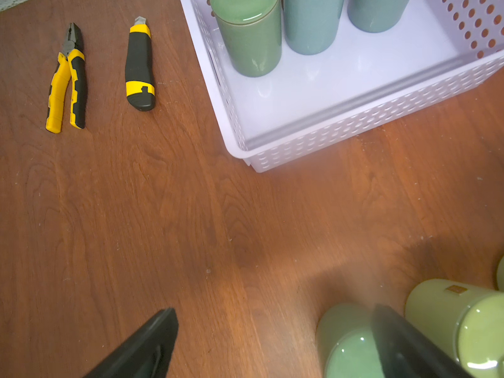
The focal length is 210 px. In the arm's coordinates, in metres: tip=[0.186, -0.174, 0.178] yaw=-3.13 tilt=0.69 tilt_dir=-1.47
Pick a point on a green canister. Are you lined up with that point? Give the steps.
Green canister: at (248, 20)
Where the gripper would land if lowered vertically: (287, 268)
Gap right in the image ≈ -0.037 m
Gap up in the image ≈ 0.251 m
Image right, in the arm's axes = (cos(yaw), sin(yaw)) = (cos(-3.13), sin(-3.13)) = (-1.000, -0.012)
Image up, in the arm's axes = (-sin(yaw), cos(yaw)) = (0.012, -1.000)
Move = gap right * image right + gap up * image up = -0.037 * (-1.000, -0.012) + 0.251 * (0.012, -1.000) = (0.040, -0.251) m
New position = tip + move = (0.186, -0.174) + (0.040, -0.251) = (0.226, -0.425) m
Distance to move = sqrt(0.040^2 + (-0.251)^2) = 0.254 m
Lined up (within 0.02 m)? 0.254 >= 0.02, so no
